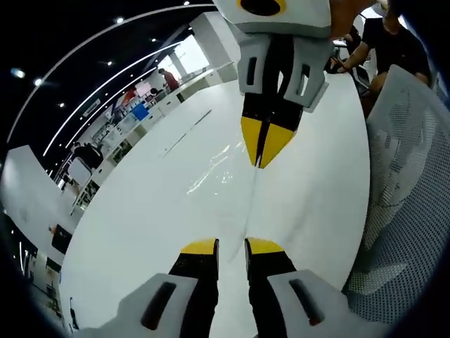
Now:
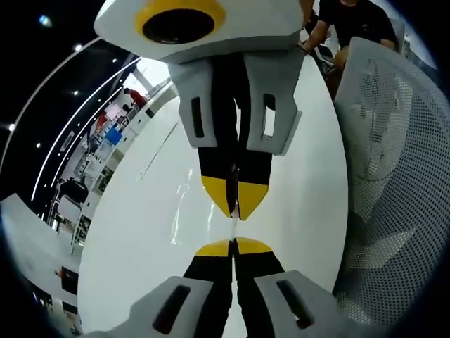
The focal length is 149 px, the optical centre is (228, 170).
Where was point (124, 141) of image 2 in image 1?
[150, 119]
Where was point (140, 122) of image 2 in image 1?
[170, 104]
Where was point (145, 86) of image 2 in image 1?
[179, 71]
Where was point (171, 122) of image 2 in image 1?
[204, 109]
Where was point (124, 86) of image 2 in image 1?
[159, 67]
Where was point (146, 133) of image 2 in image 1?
[175, 115]
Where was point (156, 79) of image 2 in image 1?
[191, 67]
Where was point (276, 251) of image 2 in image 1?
[291, 247]
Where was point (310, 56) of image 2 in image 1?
[349, 74]
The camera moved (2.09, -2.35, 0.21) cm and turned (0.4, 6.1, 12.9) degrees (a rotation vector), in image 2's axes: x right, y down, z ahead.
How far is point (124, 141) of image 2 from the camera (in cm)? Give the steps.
In image 1: (150, 119)
Lens distortion: too large to triangulate
Estimated depth ≈ 198.5 cm
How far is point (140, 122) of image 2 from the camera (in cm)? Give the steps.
In image 1: (170, 104)
Lens distortion: too large to triangulate
Estimated depth ≈ 220.3 cm
